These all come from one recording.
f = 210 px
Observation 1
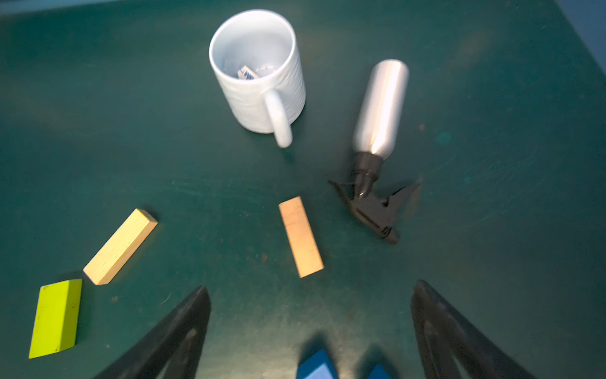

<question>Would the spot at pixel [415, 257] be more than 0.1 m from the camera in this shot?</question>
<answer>yes</answer>
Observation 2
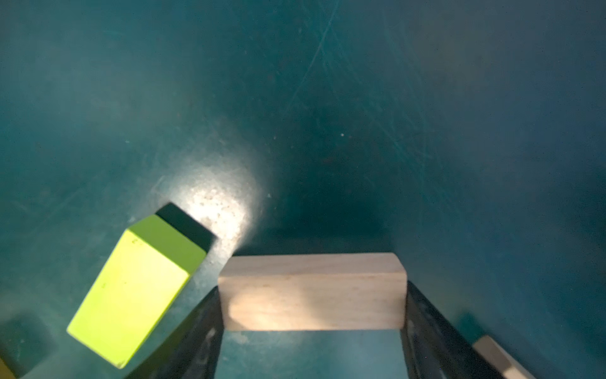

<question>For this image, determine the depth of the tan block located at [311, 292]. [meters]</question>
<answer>approximately 0.083 m</answer>
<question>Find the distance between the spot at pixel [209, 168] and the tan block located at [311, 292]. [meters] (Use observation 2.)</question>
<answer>approximately 0.064 m</answer>
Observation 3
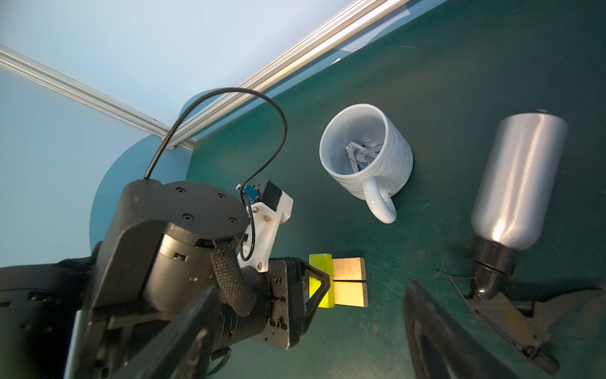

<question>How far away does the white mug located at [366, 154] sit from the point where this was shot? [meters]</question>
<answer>approximately 0.316 m</answer>
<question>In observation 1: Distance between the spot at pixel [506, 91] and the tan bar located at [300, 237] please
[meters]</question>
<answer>approximately 0.323 m</answer>
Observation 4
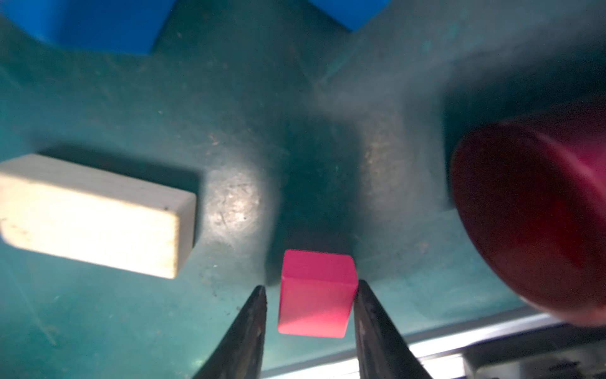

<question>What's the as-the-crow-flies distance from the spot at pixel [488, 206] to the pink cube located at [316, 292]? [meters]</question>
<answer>approximately 0.065 m</answer>
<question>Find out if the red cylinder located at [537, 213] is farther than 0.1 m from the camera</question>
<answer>no</answer>
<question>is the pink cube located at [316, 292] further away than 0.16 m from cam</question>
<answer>no</answer>
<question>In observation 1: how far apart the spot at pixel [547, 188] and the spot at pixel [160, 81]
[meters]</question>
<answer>approximately 0.522 m</answer>
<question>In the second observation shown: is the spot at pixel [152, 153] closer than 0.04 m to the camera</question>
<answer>no</answer>
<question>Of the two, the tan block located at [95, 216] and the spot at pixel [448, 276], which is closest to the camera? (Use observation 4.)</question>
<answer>the tan block located at [95, 216]</answer>
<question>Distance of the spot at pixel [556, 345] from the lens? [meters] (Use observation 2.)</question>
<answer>approximately 0.101 m</answer>
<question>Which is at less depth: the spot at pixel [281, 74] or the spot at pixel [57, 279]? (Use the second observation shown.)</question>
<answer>the spot at pixel [281, 74]</answer>
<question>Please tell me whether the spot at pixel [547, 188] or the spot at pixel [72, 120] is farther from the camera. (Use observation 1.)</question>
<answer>the spot at pixel [72, 120]</answer>
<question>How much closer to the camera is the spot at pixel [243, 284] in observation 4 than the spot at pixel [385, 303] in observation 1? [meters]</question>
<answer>0.111 m</answer>
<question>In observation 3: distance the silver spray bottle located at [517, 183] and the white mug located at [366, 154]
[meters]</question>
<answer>approximately 0.165 m</answer>
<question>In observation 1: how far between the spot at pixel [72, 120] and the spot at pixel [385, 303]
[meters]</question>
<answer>approximately 0.471 m</answer>
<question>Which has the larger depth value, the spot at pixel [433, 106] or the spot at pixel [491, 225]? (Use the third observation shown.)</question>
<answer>the spot at pixel [433, 106]</answer>
